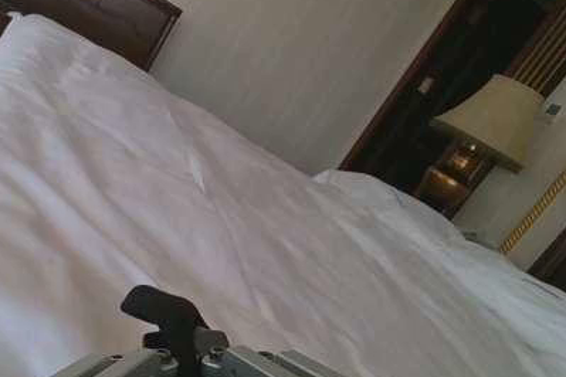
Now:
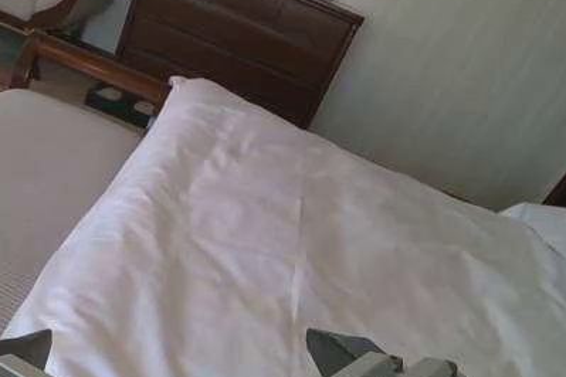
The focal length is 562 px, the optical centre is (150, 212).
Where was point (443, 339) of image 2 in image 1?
[321, 235]
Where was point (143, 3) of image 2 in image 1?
out of view
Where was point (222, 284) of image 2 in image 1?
[122, 151]
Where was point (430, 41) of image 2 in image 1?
[233, 47]
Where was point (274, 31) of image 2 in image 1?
[97, 12]
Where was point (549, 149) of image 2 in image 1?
[322, 153]
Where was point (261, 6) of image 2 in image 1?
out of view
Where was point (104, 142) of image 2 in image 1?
out of view
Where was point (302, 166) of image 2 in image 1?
[160, 96]
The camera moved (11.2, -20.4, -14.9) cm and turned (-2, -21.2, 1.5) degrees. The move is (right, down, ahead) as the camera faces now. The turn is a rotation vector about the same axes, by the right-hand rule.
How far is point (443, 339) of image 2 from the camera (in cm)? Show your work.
Same point in image 1: (321, 235)
Lens distortion: small
Corrected for the turn = (321, 235) rotated by (2, 21.2, -1.5) degrees = (591, 209)
Shift in x = 591 - 443 = 148 px
Pixels from centre = 591 - 150 = 441 px
Depth = (focal length * move right - pixels from centre * move ahead) / shift = (562 * 11.2 - 441 * (-14.9)) / 148 = (6294.4 - (-6570.9)) / 148 = 12865.3 / 148 = 86.9 cm
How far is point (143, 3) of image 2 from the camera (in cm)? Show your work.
Same point in image 1: out of view, so can't triangulate
Depth ≈ 304.1 cm
